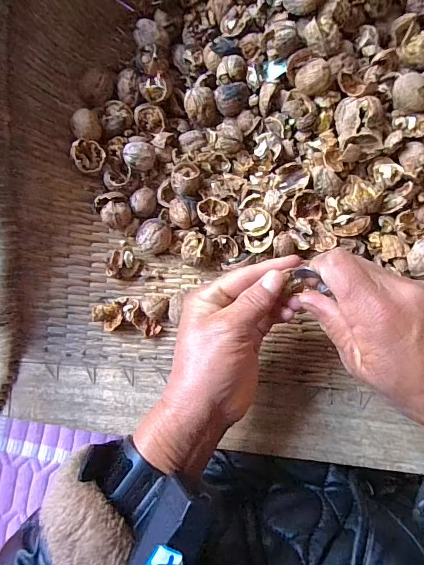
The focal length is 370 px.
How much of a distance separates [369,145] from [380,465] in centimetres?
26.7

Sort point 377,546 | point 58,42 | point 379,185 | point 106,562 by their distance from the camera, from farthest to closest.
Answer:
point 58,42, point 379,185, point 377,546, point 106,562

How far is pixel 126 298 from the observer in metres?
0.360

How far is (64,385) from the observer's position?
337 mm

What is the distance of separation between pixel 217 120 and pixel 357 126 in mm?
138

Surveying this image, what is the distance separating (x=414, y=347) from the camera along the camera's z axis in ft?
0.641

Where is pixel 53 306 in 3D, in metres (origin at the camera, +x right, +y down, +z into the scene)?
(-0.154, 0.023, 0.355)

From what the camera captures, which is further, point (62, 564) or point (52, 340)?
point (52, 340)

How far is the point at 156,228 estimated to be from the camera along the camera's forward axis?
1.151 feet

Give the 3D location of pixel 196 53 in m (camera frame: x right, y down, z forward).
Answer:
(-0.016, -0.241, 0.385)

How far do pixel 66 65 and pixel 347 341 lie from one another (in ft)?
1.253

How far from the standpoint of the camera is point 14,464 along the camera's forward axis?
451 mm

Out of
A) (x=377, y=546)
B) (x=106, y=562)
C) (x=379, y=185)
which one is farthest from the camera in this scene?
(x=379, y=185)

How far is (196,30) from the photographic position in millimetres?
381

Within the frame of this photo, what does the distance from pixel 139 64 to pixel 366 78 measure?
22.3cm

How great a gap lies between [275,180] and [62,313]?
0.802 feet

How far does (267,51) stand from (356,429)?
0.354 meters

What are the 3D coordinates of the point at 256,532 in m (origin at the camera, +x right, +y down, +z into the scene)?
(0.032, 0.179, 0.263)

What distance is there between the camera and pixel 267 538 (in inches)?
10.08

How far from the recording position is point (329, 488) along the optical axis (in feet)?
0.984

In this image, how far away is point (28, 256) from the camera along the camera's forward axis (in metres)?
0.347

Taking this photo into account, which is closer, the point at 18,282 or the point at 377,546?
the point at 377,546

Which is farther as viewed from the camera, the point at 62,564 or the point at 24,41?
the point at 24,41
